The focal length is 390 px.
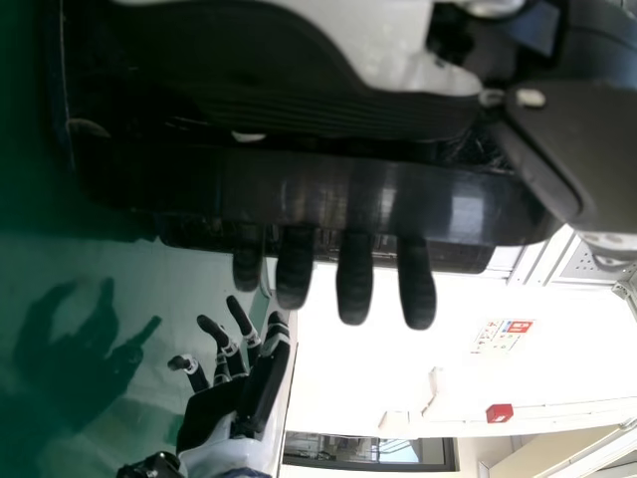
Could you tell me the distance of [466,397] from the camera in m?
1.136

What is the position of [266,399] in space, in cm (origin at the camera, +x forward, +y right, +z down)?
(24.8, -4.1, 11.5)

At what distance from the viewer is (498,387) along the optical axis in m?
1.122

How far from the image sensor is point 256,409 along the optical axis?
241 millimetres

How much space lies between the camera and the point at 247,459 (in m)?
0.215

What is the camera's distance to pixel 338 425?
127.7 cm

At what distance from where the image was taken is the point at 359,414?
1.244m

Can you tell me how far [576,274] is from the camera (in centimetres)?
80.1

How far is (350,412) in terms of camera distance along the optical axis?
124.7 centimetres

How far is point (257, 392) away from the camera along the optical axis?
0.250m
